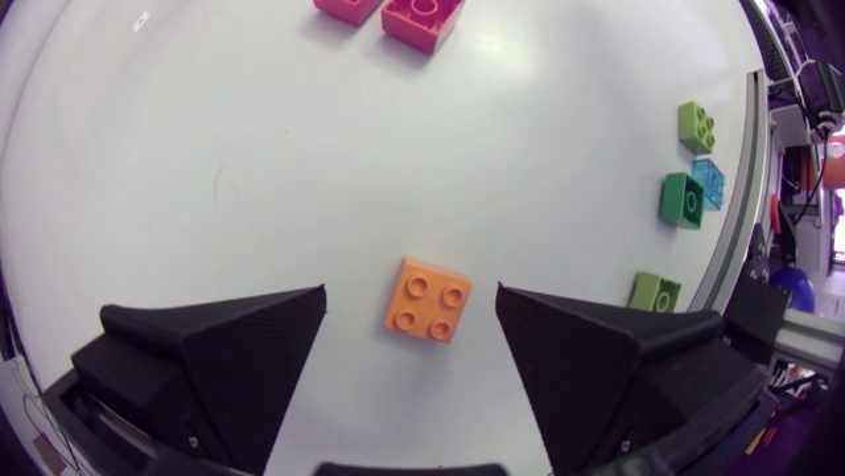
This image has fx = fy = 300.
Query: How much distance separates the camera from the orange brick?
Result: 12.7 cm
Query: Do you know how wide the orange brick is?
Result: 3.2 cm
